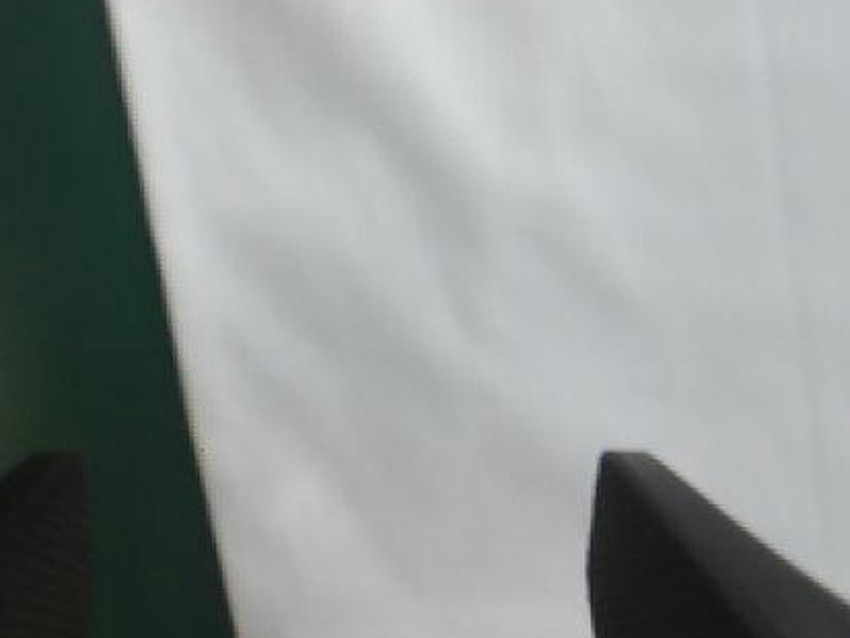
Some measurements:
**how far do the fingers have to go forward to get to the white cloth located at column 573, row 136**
Roughly 4.3 inches.

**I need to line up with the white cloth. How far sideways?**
Maybe 1.9 inches to the right.

